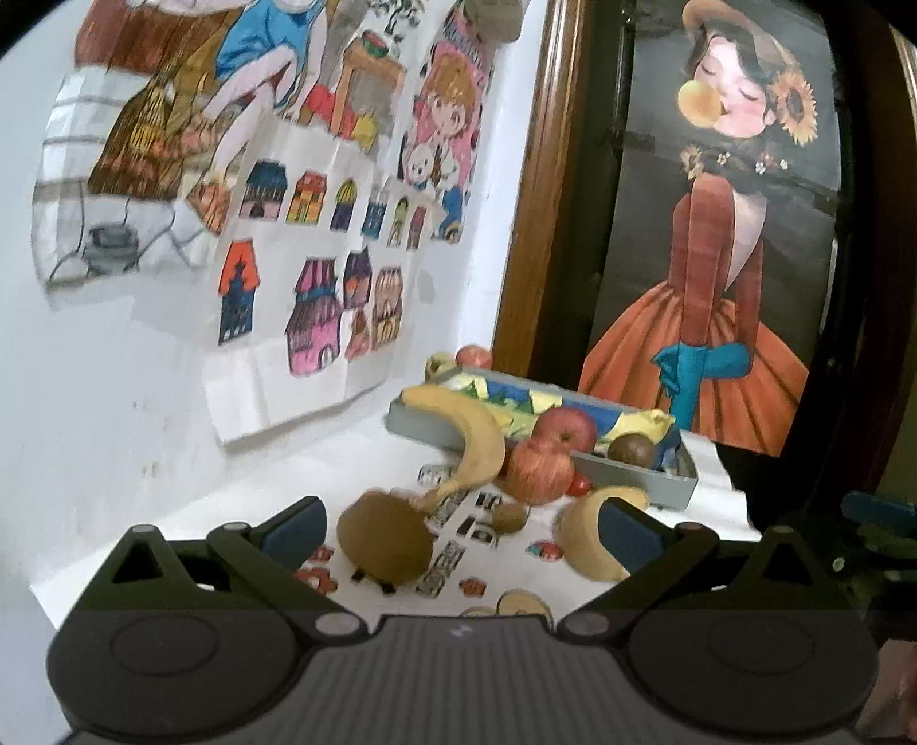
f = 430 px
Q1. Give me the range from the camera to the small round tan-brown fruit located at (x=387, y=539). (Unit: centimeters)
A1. 24.7 centimeters or so.

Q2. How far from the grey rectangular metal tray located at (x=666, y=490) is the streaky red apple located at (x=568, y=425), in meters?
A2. I'd say 0.126 meters.

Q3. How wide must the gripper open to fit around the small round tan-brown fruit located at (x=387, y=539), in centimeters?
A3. Around 6.2 centimeters, I'd say.

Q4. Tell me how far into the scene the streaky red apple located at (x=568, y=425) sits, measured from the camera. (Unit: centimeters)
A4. The camera is 42.8 centimeters from the streaky red apple located at (x=568, y=425).

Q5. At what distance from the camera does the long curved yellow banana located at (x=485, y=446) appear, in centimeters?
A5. The long curved yellow banana located at (x=485, y=446) sits about 38.6 centimeters away.

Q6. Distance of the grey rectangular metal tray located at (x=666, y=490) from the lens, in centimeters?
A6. Close to 39.3 centimeters.

